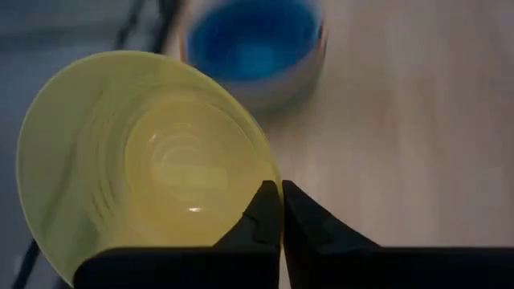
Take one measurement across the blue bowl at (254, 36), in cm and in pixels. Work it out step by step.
Physical span ≈ 14.1 cm
Edge pixels: (187, 40), (316, 40)
Apparent span = 316 - 187 = 129 px
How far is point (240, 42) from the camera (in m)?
0.323
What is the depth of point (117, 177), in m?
0.146
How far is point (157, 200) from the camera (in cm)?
14.6
